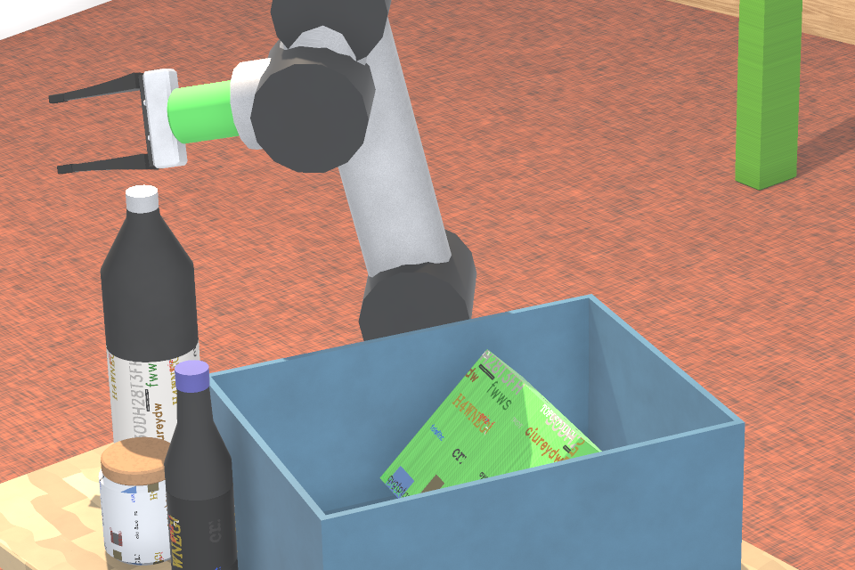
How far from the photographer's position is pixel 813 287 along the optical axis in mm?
4637

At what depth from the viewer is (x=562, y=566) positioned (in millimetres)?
2403

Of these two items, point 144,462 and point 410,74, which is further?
point 410,74

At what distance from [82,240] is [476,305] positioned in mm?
760

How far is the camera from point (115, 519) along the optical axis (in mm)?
2541

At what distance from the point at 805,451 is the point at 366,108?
1.724 meters

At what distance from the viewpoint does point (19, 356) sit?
4.464 metres

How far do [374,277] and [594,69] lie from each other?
296.6cm

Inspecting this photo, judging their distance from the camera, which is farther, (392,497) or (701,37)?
(701,37)

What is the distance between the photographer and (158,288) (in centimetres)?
256.7

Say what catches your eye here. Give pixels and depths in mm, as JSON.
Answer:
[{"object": "jar", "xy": [134, 500], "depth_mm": 2525}]

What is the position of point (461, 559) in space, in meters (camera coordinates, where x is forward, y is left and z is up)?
(2.356, -0.029, -0.234)

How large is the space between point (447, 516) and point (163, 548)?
0.344 meters

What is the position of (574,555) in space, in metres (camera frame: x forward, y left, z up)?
(2.403, -0.128, -0.235)

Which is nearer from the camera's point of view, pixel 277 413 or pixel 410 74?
pixel 277 413

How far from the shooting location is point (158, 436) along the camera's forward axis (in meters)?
2.629

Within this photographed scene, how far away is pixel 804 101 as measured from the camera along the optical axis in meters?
5.430

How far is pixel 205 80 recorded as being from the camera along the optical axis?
561.3 cm
